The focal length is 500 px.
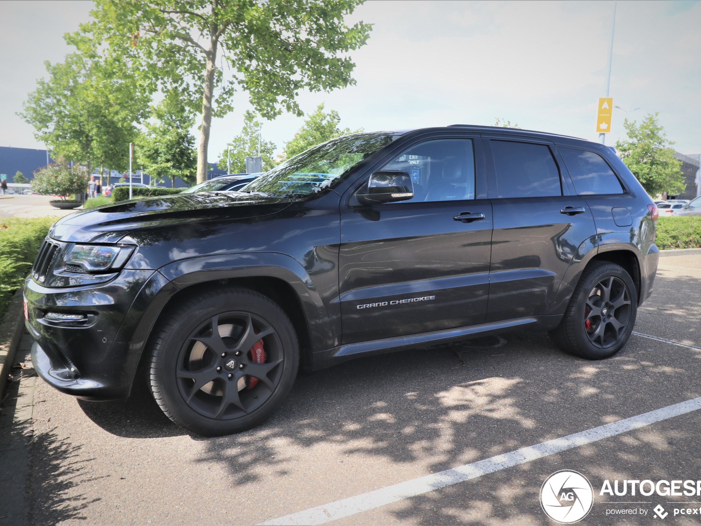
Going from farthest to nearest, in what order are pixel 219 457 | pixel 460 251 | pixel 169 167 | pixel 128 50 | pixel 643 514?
pixel 169 167 → pixel 128 50 → pixel 460 251 → pixel 219 457 → pixel 643 514

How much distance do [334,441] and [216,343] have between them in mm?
891

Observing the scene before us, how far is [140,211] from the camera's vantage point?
2.93 m

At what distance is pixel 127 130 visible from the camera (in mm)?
31429

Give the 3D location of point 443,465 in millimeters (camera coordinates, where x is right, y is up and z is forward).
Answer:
(495, -1073, 2645)

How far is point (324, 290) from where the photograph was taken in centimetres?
304

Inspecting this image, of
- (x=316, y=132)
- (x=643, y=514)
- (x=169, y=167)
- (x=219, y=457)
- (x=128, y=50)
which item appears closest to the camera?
(x=643, y=514)

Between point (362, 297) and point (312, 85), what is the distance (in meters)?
12.0

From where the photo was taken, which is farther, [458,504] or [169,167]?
[169,167]

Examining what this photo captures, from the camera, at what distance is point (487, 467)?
2629mm

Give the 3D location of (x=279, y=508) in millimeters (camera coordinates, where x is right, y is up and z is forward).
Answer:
(-328, -1129, 2291)

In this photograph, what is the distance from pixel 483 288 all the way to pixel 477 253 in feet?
0.88

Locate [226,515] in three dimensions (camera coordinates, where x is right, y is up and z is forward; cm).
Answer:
(-56, -114, 224)

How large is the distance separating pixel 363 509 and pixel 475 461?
74cm

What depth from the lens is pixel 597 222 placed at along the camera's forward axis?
13.7 ft

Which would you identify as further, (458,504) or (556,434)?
(556,434)

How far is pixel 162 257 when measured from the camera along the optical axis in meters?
2.63

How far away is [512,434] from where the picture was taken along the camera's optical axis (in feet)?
9.81

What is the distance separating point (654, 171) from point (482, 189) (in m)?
35.6

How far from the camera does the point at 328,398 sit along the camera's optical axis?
348cm

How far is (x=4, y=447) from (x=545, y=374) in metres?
3.71

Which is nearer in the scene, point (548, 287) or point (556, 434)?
point (556, 434)

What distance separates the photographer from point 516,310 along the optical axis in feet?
12.7
